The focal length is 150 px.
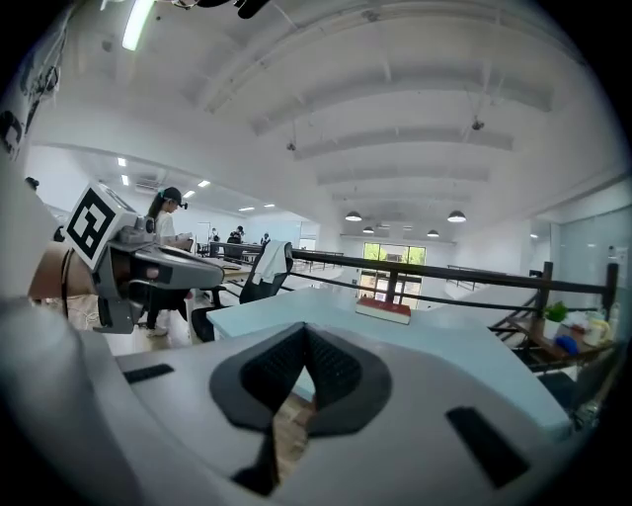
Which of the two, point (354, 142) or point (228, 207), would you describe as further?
point (228, 207)

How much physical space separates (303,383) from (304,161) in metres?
4.994

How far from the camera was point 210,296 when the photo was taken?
2.256 meters

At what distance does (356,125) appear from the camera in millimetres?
2630

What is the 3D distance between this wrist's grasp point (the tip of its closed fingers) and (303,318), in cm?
57.9

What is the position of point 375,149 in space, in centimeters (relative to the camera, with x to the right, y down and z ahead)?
(172.4, -266.2, 326.1)

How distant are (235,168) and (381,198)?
483.7cm

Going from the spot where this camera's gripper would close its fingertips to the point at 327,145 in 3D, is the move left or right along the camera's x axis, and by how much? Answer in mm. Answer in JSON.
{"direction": "right", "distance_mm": 473}

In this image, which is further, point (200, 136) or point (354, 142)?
point (354, 142)

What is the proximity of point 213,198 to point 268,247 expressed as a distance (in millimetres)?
5263

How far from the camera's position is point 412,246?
5.393 meters

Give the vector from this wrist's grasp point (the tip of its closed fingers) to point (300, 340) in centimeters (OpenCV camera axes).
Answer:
(0.1, 1.1, -0.9)

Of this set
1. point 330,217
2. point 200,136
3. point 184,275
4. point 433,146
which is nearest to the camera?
point 184,275

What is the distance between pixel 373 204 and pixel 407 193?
1.525 metres

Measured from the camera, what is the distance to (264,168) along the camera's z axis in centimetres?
325.0

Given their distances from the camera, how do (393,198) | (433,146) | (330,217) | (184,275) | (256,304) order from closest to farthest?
(184,275) → (256,304) → (433,146) → (393,198) → (330,217)

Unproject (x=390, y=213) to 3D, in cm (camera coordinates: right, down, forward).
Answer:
(355.9, -166.2, 598.9)

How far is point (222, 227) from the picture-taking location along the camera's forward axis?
5448mm

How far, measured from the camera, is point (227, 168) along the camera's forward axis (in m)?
2.508

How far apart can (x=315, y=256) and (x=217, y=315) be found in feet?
3.312

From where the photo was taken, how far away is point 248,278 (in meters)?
1.379

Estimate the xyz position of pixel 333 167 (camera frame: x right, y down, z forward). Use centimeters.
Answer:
(75.5, -269.6, 437.2)

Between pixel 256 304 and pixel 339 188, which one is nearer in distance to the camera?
pixel 256 304

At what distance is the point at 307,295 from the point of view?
99.9cm

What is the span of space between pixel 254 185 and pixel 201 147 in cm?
135.4

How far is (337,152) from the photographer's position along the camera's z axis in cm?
361.3

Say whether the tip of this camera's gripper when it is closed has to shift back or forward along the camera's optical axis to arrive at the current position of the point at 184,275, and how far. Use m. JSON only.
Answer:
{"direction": "forward", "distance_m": 0.024}
